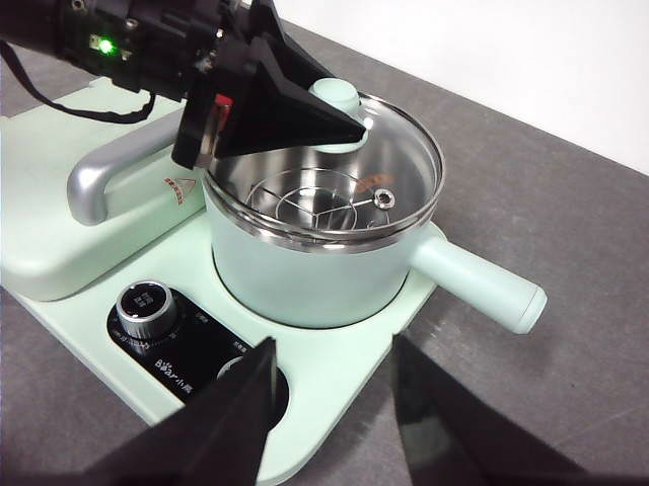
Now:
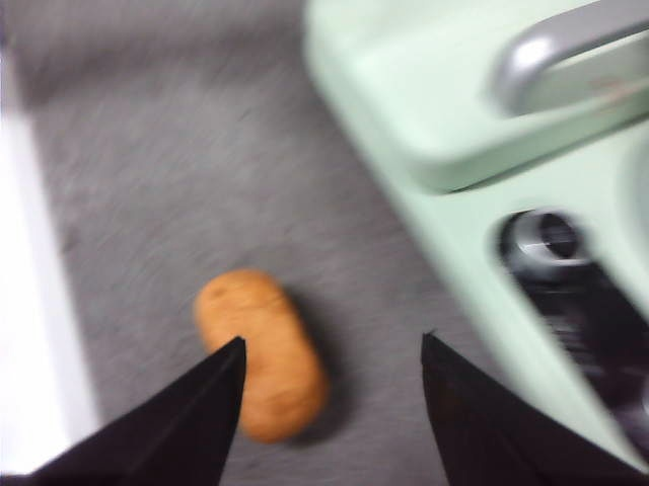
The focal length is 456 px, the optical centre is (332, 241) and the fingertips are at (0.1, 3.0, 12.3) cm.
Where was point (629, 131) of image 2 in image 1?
[211, 206]
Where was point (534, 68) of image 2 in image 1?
[93, 187]
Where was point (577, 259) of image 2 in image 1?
[164, 307]
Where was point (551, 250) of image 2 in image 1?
[146, 311]
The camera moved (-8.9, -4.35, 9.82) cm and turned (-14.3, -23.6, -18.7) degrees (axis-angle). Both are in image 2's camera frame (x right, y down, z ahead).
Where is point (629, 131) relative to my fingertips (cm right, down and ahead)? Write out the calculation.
Match in image 1: (211, 206)
Lens distortion: small
With the camera's turn undone = (211, 206) rotated by (14.3, 23.6, 18.7) degrees = (436, 81)
Shift in x = 436 - 629 = -193 px
Pixels from centre = 436 - 332 = 104 px
Depth = (focal length * move right - pixels from centre * move ahead) / shift = (456 * (-8.9) - 104 * 9.82) / (-193) = (-4058.4 - 1021.28) / (-193) = -5079.68 / (-193) = 26.3 cm
Right of the camera = (x - centre x) * depth / focal length = (629 - 332) * 26.3 / 456 = 17.1 cm
Down from the camera = (y - centre y) * depth / focal length = (131 - 241) * 26.3 / 456 = -6.3 cm
From the fingertips = (right, down, depth) - fingertips = (17.1, -6.3, 26.3) - (0.1, 3.0, 12.3) = (17.0, -9.3, 14.0) cm
Would the fingertips close on that exact spot? no
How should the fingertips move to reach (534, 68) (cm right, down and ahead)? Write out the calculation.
Match in image 1: (93, 187)
Lens distortion: small
With the camera's turn undone = (93, 187) rotated by (14.3, 23.6, 18.7) degrees = (334, 35)
Shift in x = 334 - 534 = -200 px
Pixels from centre = 334 - 332 = 2 px
Depth = (focal length * move right - pixels from centre * move ahead) / shift = (456 * (-8.9) - 2 * 9.82) / (-200) = (-4058.4 - 19.64) / (-200) = -4078.04 / (-200) = 20.4 cm
Right of the camera = (x - centre x) * depth / focal length = (534 - 332) * 20.4 / 456 = 9.0 cm
Down from the camera = (y - centre y) * depth / focal length = (68 - 241) * 20.4 / 456 = -7.7 cm
From the fingertips = (right, down, depth) - fingertips = (9.0, -7.7, 20.4) - (0.1, 3.0, 12.3) = (8.9, -10.7, 8.1) cm
Would the fingertips close on that exact spot? no
